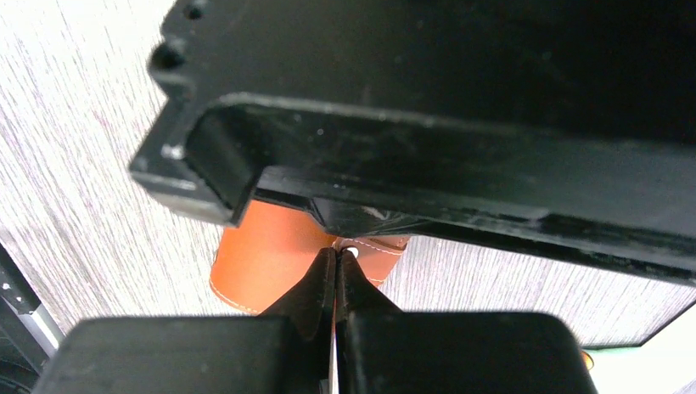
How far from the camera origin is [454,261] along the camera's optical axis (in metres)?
0.181

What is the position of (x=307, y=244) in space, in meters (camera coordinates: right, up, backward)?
(-0.017, -0.020, -0.153)

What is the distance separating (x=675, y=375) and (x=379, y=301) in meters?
0.263

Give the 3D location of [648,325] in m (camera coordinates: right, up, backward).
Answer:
(0.178, -0.076, -0.215)

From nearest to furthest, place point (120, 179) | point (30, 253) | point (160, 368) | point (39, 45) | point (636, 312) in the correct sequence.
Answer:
point (160, 368)
point (39, 45)
point (120, 179)
point (30, 253)
point (636, 312)

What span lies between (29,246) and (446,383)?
0.705 feet

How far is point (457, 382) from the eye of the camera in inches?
1.17

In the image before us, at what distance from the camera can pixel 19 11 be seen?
0.368 ft

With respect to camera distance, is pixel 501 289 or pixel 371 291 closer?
pixel 371 291

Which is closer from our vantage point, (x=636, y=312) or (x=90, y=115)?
(x=90, y=115)

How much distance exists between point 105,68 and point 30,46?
23 mm

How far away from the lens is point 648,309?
0.206 m

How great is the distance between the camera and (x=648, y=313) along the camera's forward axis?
0.208 m

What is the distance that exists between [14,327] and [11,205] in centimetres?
10.1

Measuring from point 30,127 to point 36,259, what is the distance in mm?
78

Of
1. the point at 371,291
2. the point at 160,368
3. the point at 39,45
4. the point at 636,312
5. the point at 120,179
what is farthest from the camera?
the point at 636,312

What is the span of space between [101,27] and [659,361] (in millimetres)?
343

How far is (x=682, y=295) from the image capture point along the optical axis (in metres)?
0.199

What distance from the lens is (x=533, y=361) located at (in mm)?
31

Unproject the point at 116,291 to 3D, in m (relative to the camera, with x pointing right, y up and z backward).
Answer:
(-0.123, -0.050, -0.192)

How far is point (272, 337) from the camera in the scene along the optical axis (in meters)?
0.034

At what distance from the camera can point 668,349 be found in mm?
230

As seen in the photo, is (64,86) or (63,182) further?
(63,182)
